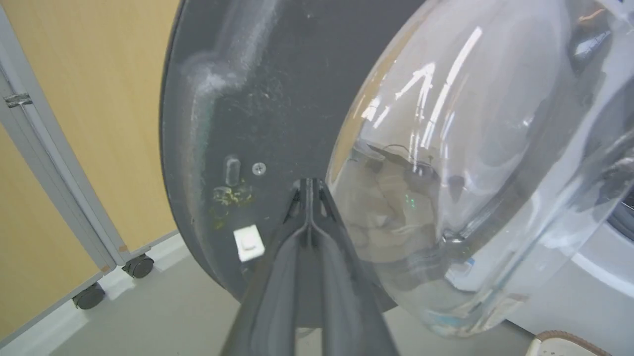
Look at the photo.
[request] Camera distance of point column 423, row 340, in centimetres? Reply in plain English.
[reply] Point column 423, row 340 lies at roughly 52 cm from the camera.
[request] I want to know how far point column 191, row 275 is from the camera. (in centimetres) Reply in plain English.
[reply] From the viewpoint of this photo, point column 191, row 275 is 68 cm away.
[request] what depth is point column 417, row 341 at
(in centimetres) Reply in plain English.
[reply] The distance between the lens and point column 417, row 341 is 52 cm.
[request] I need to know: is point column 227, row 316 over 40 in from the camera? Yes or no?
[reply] no
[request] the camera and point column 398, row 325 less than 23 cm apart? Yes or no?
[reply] no
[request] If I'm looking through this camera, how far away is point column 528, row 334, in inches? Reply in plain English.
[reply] Relative to the camera, point column 528, row 334 sits at a depth of 20 in.
